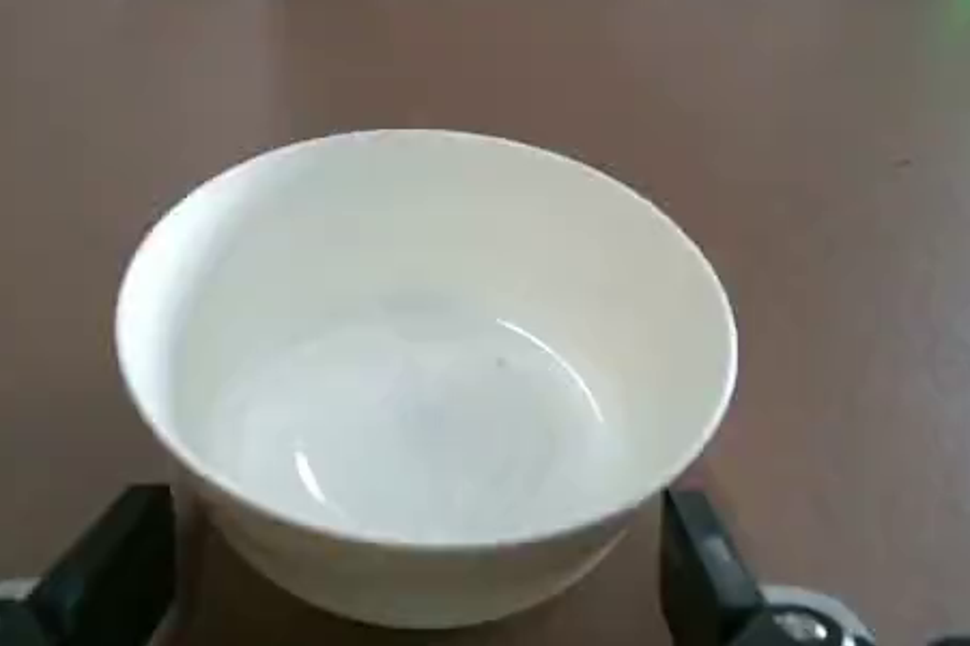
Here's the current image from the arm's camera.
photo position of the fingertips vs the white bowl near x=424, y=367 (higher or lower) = Lower.
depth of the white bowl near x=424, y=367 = 0.192 metres.
